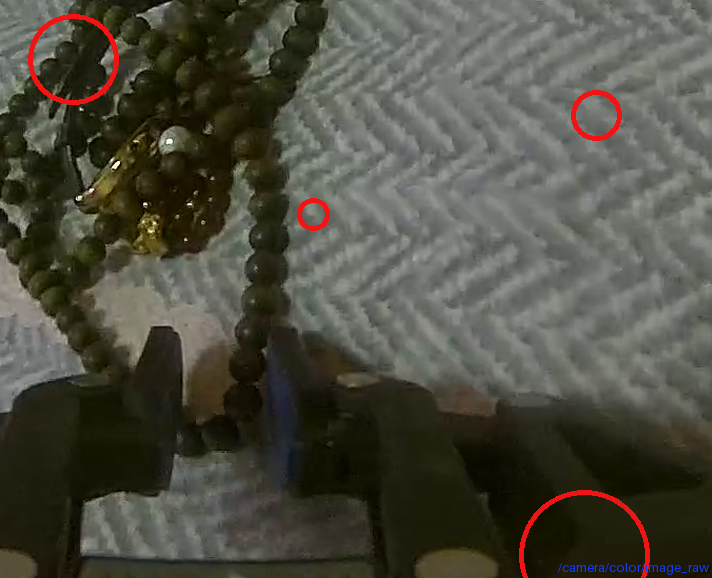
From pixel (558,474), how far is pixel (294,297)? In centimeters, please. around 9.3 centimetres
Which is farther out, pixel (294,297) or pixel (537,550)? pixel (294,297)
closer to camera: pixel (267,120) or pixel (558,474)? pixel (558,474)
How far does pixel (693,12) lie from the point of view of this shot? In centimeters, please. around 13.8 centimetres
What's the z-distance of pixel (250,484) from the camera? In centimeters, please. around 14.6 centimetres
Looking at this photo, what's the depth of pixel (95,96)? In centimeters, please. around 20.7 centimetres
